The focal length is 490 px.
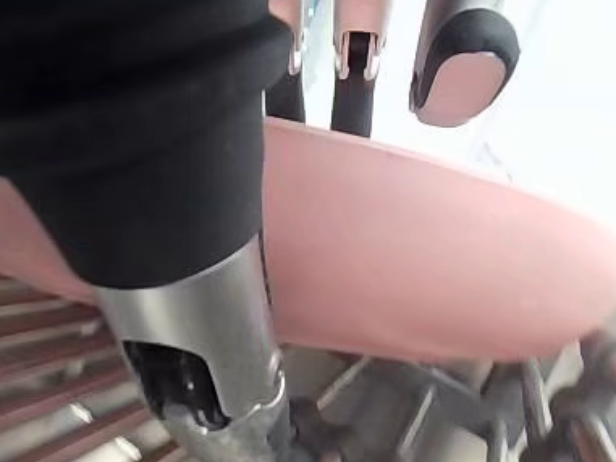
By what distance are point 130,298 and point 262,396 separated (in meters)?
0.026

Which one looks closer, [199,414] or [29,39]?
[29,39]

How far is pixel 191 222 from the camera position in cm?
5.7

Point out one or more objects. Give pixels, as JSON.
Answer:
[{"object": "bowl", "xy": [417, 260]}]

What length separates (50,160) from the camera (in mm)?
46

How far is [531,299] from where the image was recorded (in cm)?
10.0

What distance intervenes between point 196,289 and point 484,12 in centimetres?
8.3

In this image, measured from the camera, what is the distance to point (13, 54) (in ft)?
0.139

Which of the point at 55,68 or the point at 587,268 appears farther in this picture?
the point at 587,268

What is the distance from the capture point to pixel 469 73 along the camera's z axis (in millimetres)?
110

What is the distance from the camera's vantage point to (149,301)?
61 mm

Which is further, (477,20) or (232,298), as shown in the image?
(477,20)

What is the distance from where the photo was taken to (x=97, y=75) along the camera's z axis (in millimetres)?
45

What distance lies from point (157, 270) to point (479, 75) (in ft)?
0.275

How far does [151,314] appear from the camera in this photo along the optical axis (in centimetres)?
6.2

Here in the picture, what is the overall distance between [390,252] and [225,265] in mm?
38

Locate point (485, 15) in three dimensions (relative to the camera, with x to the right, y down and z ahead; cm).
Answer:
(3.6, -4.4, 10.2)

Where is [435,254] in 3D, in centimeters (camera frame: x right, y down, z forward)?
(2.3, 0.4, 9.3)
